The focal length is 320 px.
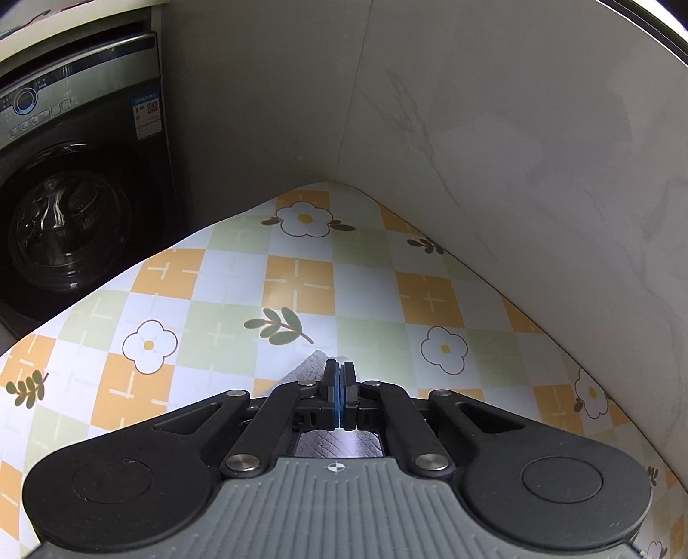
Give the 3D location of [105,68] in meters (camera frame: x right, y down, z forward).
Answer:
(-0.423, -0.403, 0.362)

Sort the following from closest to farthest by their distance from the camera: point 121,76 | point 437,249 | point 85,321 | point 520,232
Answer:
point 85,321 < point 520,232 < point 437,249 < point 121,76

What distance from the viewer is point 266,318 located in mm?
224

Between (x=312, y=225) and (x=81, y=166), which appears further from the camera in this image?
(x=81, y=166)

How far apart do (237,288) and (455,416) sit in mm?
192

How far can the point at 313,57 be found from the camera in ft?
0.902

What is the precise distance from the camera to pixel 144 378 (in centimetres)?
17.7

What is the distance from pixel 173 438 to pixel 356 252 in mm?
235

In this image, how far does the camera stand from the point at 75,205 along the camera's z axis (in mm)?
502

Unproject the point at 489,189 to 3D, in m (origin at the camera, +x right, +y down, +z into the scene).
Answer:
(0.126, -0.085, 0.241)

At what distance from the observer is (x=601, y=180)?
0.166 meters

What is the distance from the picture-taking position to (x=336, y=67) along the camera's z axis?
267mm

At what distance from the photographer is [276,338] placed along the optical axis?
215 mm

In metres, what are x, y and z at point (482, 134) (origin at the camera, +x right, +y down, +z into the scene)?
(0.114, -0.124, 0.217)

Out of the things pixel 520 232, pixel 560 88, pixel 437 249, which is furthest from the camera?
pixel 437 249

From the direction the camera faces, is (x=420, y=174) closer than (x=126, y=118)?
Yes

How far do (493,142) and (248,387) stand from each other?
0.825 ft

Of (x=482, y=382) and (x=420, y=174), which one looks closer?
(x=482, y=382)

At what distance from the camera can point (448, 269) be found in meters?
0.289

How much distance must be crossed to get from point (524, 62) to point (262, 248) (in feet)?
0.839

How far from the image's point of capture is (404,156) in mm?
281

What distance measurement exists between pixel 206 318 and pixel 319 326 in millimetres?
81

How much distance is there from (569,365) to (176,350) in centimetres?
33.2
